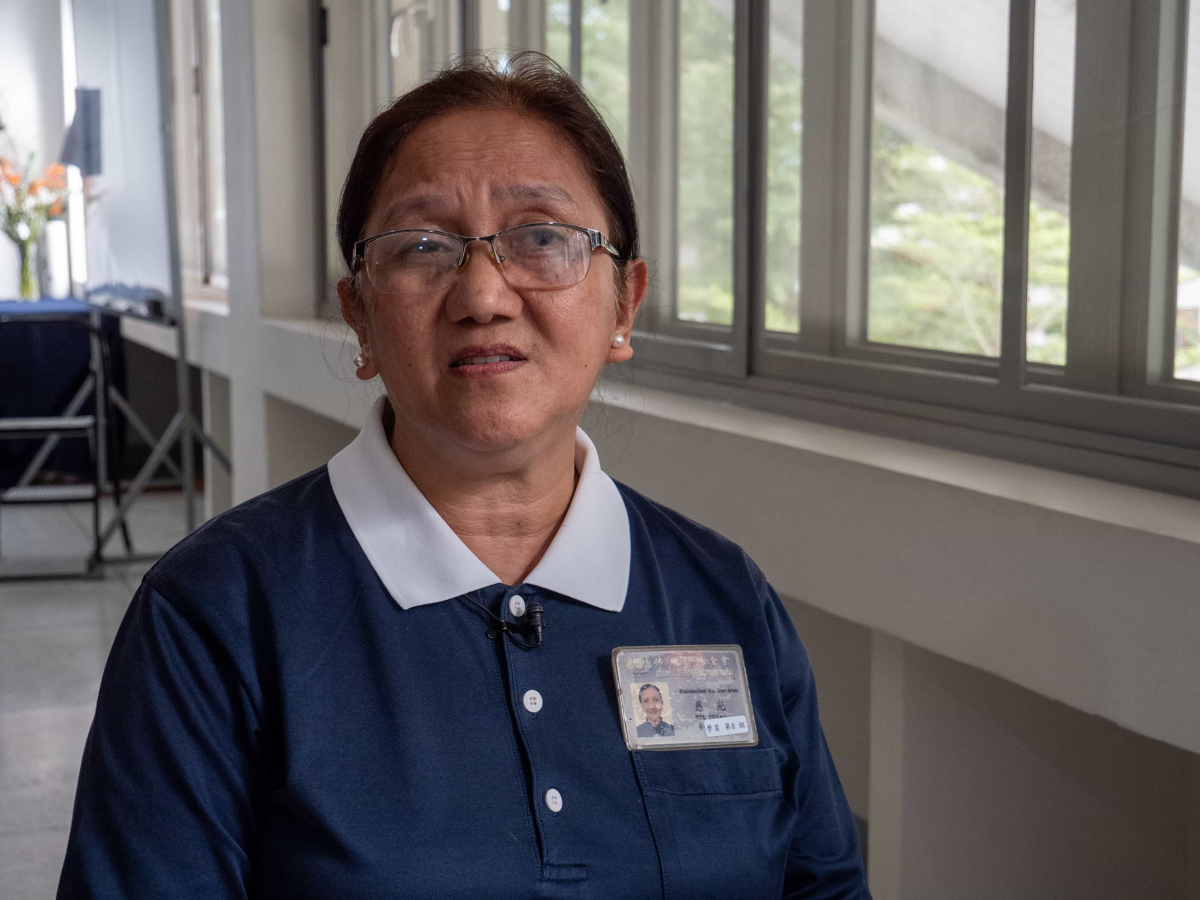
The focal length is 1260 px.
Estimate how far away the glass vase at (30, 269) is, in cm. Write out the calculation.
Opposite edges: (29, 242), (30, 299)
True span ~ 32.1 cm
Span in the image = sqrt((30 - 29)**2 + (299 - 242)**2) = 57 px
Distance = focal length * true span / span in the image = 1260 * 32.1 / 57 = 709.6 cm
